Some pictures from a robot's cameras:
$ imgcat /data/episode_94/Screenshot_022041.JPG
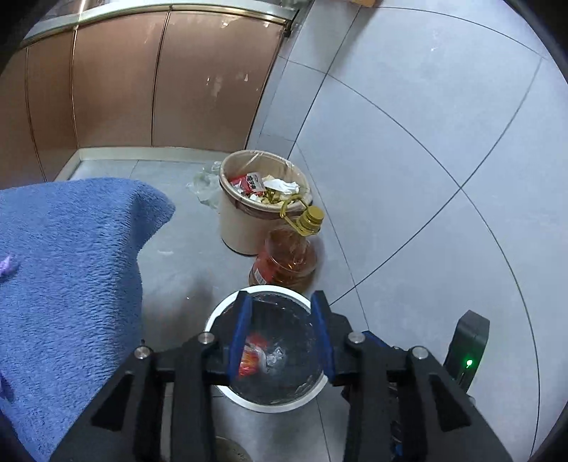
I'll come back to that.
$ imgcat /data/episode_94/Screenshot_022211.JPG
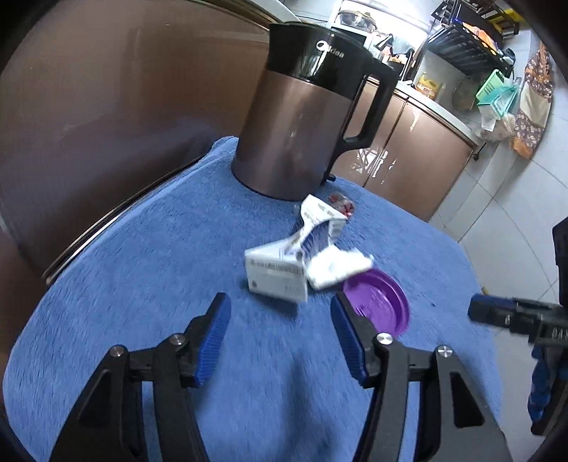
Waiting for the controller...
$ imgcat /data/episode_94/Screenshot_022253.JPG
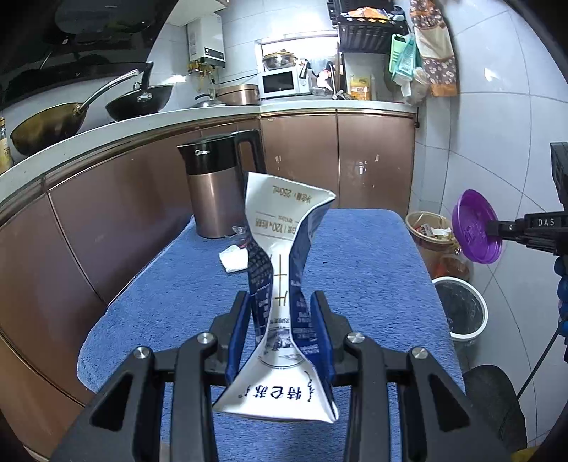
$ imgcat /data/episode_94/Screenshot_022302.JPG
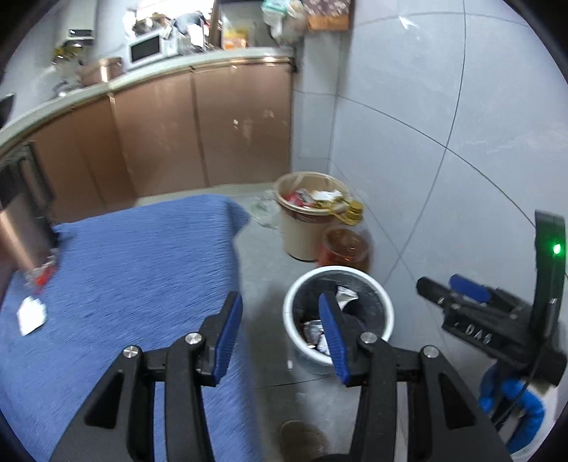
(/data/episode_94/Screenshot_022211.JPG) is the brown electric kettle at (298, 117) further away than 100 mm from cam Yes
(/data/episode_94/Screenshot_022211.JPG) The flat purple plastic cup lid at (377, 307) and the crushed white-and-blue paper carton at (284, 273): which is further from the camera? flat purple plastic cup lid
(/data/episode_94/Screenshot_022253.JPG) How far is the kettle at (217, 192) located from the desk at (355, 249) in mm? 328
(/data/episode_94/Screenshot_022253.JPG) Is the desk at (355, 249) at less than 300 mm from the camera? No
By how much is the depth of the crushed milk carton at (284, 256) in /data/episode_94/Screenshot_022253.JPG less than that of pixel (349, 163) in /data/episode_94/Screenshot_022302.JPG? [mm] 628
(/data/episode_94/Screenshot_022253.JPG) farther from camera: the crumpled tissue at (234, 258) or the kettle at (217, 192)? kettle
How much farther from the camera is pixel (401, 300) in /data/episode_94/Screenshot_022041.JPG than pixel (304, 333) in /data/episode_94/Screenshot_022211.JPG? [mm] 157
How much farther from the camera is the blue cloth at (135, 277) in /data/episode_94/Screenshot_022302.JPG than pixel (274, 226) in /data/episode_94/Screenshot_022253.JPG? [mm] 125
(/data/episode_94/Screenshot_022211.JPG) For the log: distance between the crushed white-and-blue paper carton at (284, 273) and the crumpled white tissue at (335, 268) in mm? 63
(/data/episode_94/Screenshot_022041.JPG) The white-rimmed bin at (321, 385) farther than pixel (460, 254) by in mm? 101
